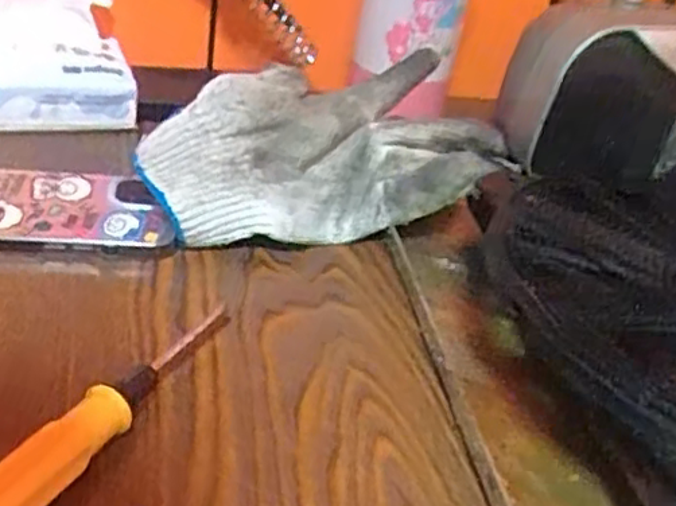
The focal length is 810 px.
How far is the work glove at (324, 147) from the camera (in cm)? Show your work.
Edge pixels: (135, 170), (499, 131)
True span ≈ 19.9 cm
Apparent span = sqrt((499 - 135)^2 + (170 - 131)^2) = 366 px
Depth = focal length * true span / apparent span = 810 * 19.9 / 366 = 44.0 cm
